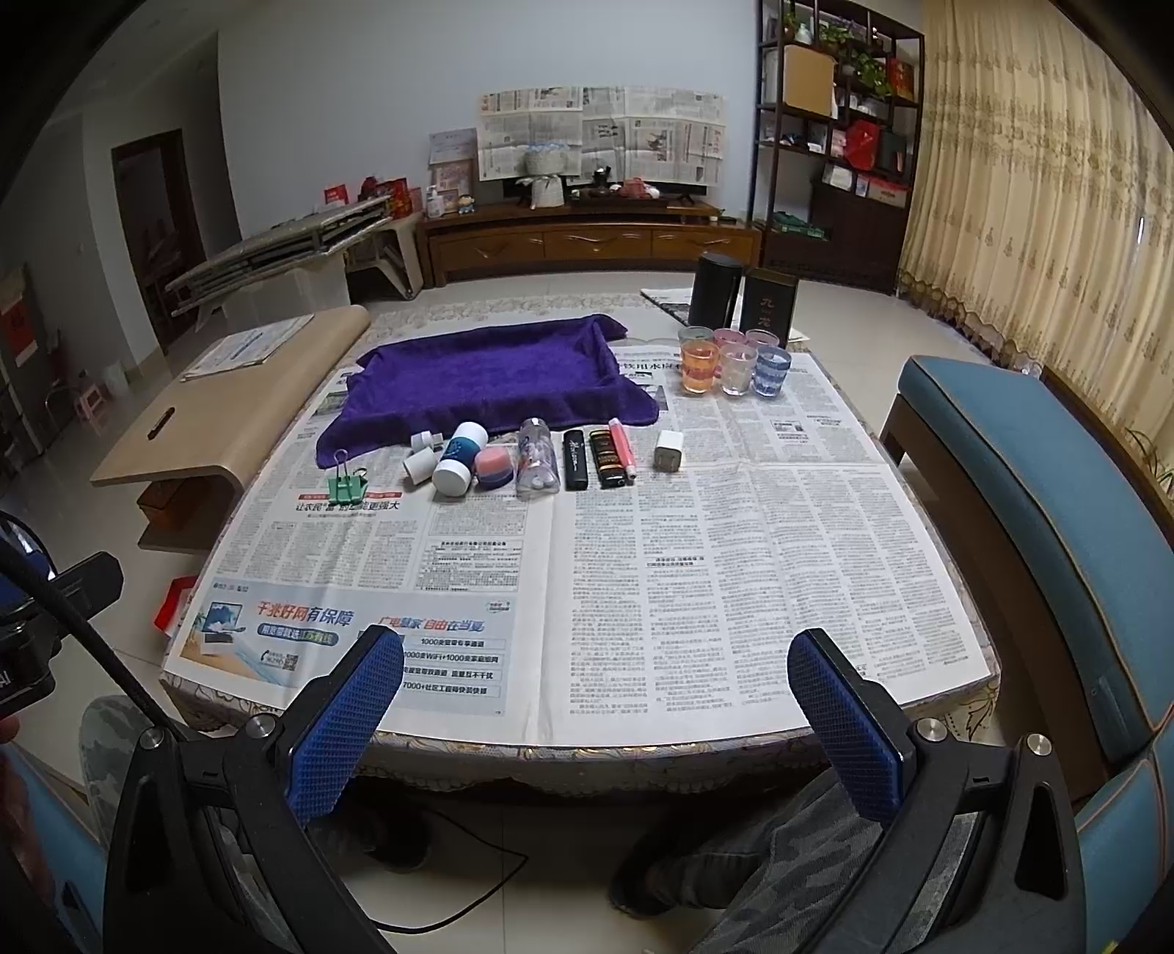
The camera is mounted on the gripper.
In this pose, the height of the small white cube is 2.4 centimetres.
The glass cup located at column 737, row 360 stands 5.0 centimetres high.
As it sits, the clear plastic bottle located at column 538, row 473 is 3.3 centimetres tall.
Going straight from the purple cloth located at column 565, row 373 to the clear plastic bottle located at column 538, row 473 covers 21.0 centimetres.
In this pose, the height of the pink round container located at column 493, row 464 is 3.4 centimetres.
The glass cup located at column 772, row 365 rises 5.1 centimetres from the tabletop.
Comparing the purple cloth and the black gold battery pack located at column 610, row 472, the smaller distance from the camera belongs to the black gold battery pack.
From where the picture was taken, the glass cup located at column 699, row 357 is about 50.6 centimetres away.
